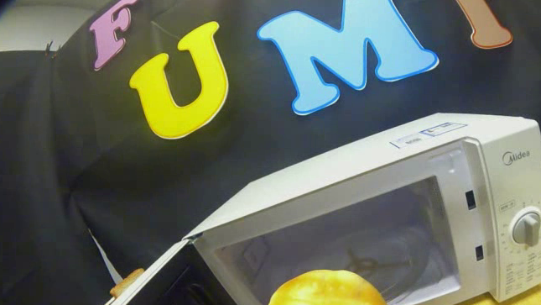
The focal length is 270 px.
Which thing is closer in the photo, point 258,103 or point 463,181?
point 463,181

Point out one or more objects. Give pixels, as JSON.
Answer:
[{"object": "microwave", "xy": [408, 186]}]

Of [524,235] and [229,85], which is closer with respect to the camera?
[524,235]

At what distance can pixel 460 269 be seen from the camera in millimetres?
224

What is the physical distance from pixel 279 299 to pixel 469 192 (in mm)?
214

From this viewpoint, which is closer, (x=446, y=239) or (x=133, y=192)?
(x=446, y=239)

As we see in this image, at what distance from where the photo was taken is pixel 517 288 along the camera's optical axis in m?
0.180

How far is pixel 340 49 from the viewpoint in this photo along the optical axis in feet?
1.890

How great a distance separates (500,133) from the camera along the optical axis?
17.3 cm

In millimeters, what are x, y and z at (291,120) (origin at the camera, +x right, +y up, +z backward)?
(46, 85, -633)

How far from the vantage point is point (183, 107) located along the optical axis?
27.69 inches

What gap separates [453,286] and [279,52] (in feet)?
2.069

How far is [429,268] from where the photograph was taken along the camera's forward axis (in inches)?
11.43

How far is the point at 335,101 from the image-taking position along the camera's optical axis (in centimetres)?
59.8

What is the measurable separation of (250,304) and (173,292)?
0.122m

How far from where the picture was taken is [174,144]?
715 millimetres

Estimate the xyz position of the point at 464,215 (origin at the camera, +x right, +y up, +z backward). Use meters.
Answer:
(0.189, -0.064, -0.215)

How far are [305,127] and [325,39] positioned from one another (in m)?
0.246
